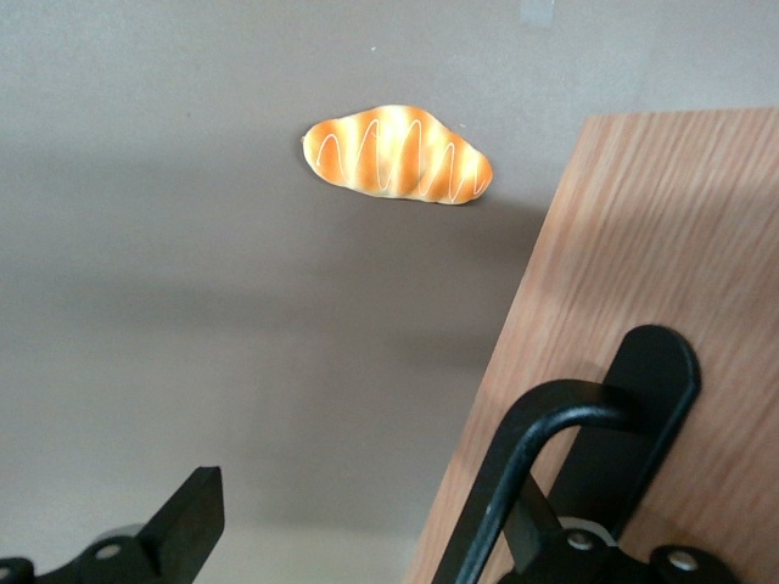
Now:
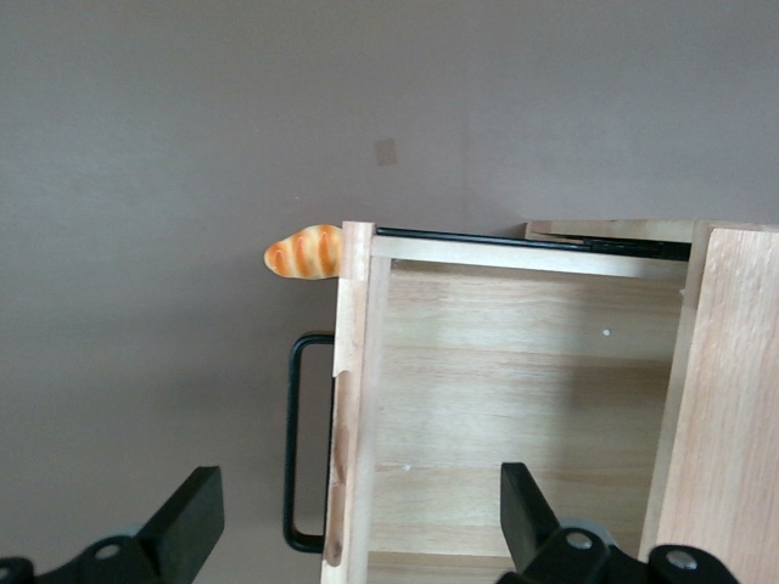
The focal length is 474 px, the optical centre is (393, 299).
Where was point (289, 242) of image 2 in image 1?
[352, 125]
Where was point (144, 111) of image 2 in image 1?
out of view
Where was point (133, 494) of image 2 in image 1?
[28, 466]
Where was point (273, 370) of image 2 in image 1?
[278, 323]
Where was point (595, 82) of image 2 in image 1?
out of view
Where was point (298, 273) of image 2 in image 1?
[357, 182]
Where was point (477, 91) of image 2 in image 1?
out of view
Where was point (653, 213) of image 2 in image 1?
out of view
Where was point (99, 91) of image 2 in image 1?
out of view
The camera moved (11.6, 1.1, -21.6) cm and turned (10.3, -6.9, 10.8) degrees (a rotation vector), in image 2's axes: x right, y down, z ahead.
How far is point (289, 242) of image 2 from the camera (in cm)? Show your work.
Same point in image 1: (352, 125)
Lens distortion: small
With the camera's turn undone = (352, 125) rotated by (-10.3, 6.9, -10.8) degrees = (387, 222)
Disparity in x = 387 - 289 = 98 px
Pixels from centre = 387 - 393 = -6 px
Depth = (focal length * move right - pixels from centre * move ahead) / disparity = (474 * 11.6 - (-6) * (-21.6)) / 98 = (5498.4 - 129.6) / 98 = 5368.8 / 98 = 54.8 cm
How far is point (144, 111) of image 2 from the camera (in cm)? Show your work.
Same point in image 1: out of view, so can't triangulate
Depth: about 54.2 cm
